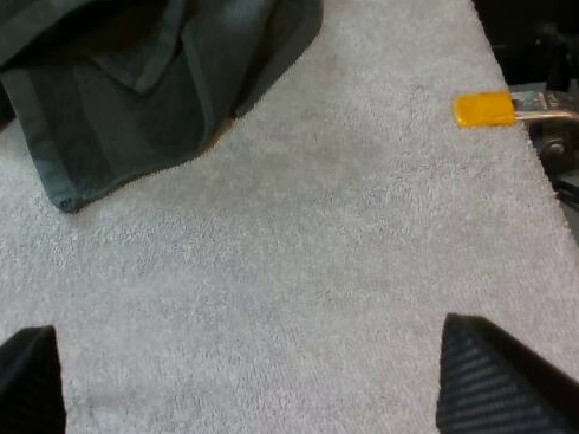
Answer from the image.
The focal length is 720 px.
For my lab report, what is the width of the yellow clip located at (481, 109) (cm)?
3.8 cm

